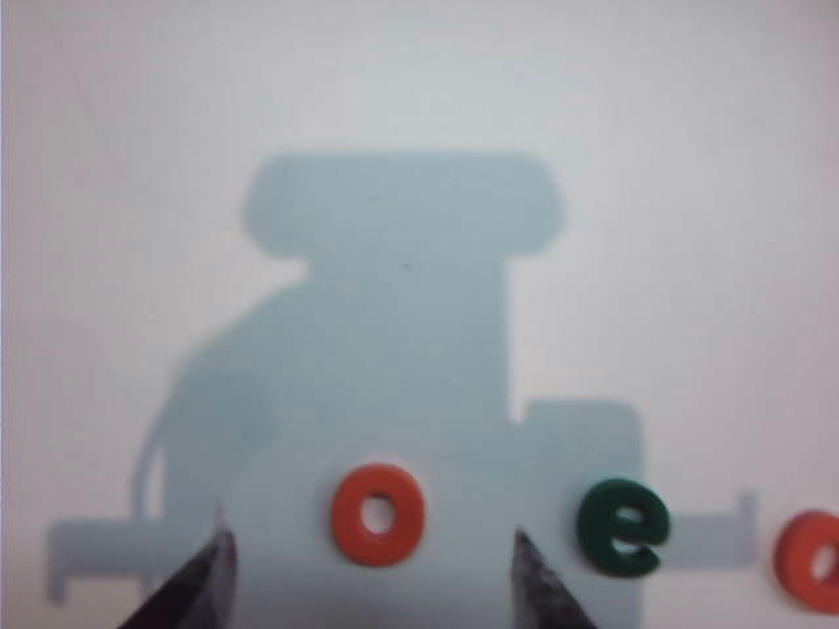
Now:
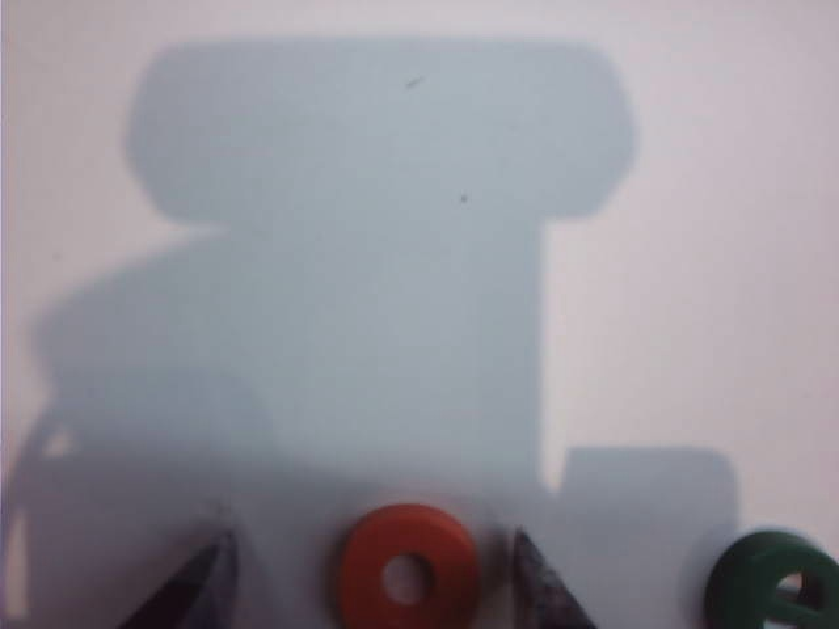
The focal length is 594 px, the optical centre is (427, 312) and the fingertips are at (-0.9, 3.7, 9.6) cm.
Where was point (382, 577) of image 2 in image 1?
[361, 508]
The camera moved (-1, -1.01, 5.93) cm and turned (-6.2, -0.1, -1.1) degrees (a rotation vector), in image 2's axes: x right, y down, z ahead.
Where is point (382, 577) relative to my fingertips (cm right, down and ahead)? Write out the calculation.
Match in image 1: (361, 508)
Lens distortion: small
Without the rotation = (361, 508) rotated by (6.2, 0.1, 1.1) degrees = (361, 438)
Disparity in y = 438 - 577 = -139 px
Pixels from centre = 438 - 312 = 126 px
Depth = (focal length * move down - pixels from centre * move ahead) / disparity = (594 * (-1.01) - 126 * 5.93) / (-139) = (-599.94 - 747.18) / (-139) = -1347.12 / (-139) = 9.7 cm
Right of the camera = (x - centre x) * depth / focal length = (382 - 427) * 9.7 / 594 = -0.7 cm
Down from the camera = (y - centre y) * depth / focal length = (577 - 312) * 9.7 / 594 = 4.3 cm
Offset = (right, down, depth) - fingertips = (-0.7, 4.3, 9.7) - (-0.9, 3.7, 9.6) = (0.2, 0.6, 0.1) cm
Between the fingers? yes
